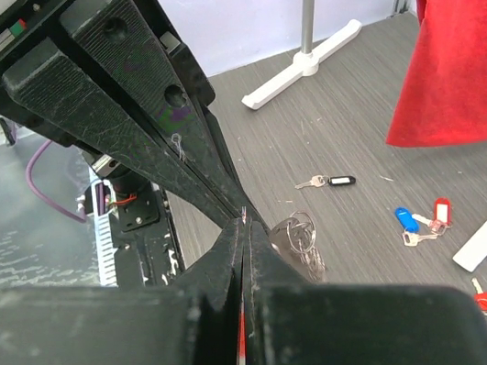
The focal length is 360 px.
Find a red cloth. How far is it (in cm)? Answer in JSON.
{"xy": [475, 87], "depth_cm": 43.2}
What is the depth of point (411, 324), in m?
0.032
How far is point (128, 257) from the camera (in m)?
0.600
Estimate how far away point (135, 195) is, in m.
0.663
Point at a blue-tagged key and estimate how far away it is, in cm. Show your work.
Position in the image: (410, 225)
Opposite edges: (398, 207), (415, 232)
Apparent size = √((415 - 398)² + (232 - 207)²) = 30 px
True size ≈ 4.7 cm
Distance = focal length × true size / apparent size = 360 × 4.7 / 30 = 56.4 cm
